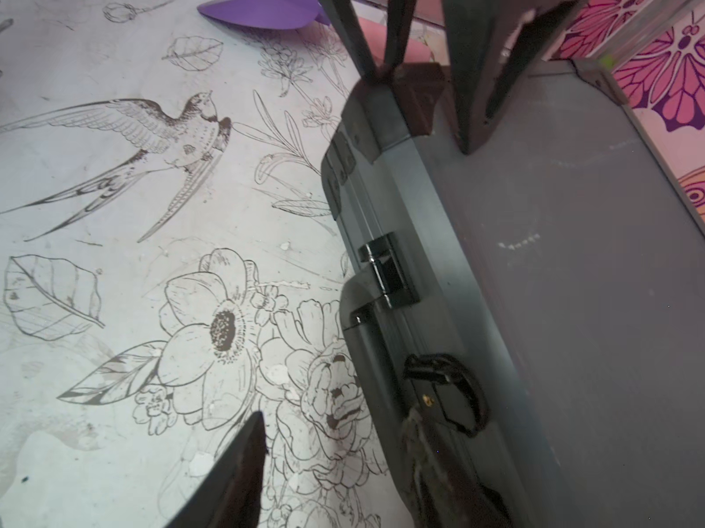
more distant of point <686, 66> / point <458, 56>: Point <686, 66>
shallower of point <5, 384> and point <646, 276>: Point <5, 384>
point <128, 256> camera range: 174 mm
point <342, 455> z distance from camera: 184 mm
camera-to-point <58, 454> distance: 140 mm
